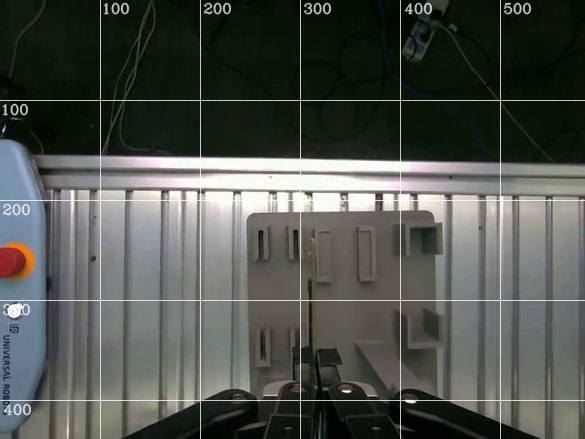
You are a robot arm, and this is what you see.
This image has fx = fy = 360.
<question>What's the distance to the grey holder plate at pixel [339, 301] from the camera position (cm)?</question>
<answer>39.6</answer>
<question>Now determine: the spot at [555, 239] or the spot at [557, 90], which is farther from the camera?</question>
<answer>spot at [557, 90]</answer>
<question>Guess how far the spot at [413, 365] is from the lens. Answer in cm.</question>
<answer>39.8</answer>
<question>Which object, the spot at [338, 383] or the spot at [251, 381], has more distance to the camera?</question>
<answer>spot at [251, 381]</answer>
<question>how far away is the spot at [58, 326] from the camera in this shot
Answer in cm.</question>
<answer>39.6</answer>
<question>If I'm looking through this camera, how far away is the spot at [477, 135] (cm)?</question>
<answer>125.4</answer>
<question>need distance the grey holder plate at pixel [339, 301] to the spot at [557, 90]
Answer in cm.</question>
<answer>136.4</answer>
